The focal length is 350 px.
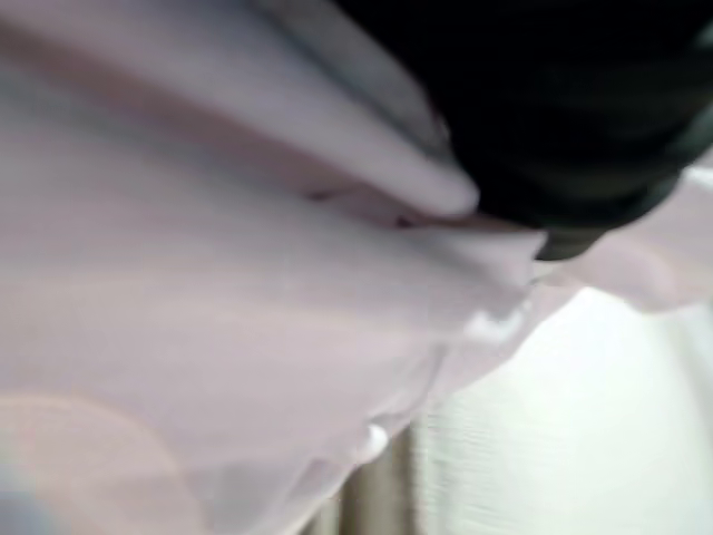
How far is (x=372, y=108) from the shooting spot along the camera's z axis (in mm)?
67

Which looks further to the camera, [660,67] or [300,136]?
[300,136]

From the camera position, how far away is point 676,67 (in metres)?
0.045

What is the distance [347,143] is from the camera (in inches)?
2.65

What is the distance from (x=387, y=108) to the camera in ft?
0.226

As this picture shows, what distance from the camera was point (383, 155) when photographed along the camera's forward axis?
0.226 feet

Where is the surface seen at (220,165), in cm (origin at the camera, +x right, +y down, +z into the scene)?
(-2.9, -2.5, 7.1)

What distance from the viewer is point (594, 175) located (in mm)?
62

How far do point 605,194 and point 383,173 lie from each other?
0.137 ft

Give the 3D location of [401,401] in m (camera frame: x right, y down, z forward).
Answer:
(0.012, 0.035, 0.107)

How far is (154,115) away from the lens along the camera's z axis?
0.063 meters

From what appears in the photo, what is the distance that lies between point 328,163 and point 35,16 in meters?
0.060

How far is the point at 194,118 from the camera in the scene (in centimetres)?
6.2

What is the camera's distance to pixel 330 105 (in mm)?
65

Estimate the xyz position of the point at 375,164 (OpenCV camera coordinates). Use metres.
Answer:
(0.002, -0.024, 0.069)

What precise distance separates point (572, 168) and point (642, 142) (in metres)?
0.010

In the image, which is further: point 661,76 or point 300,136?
point 300,136

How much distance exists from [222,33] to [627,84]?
61 millimetres
